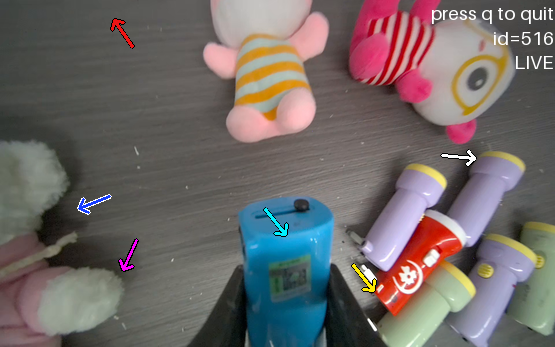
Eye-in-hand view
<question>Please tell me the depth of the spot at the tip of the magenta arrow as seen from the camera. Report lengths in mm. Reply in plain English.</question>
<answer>199 millimetres.</answer>
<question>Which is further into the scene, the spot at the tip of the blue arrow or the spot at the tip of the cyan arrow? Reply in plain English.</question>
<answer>The spot at the tip of the blue arrow, by depth.</answer>
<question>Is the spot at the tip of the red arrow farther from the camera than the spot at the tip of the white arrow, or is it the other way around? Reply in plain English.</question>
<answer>The spot at the tip of the white arrow sits farther back.</answer>
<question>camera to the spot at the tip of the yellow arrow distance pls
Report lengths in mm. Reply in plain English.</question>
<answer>Close to 213 millimetres.</answer>
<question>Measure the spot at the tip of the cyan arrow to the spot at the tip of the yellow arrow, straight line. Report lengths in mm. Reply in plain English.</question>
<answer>About 207 millimetres apart.</answer>
